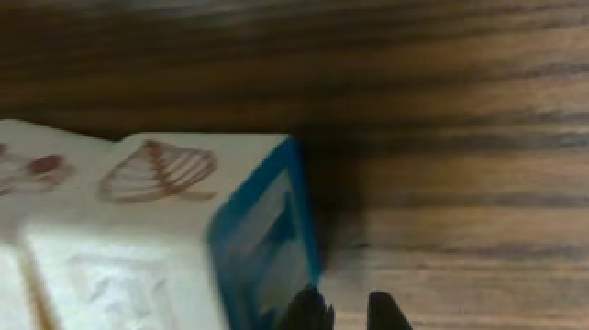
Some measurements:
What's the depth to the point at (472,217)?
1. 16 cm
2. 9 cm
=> 2.
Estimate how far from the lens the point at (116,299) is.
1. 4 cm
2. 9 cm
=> 2.
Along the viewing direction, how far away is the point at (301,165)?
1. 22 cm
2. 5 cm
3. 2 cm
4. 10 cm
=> 4.
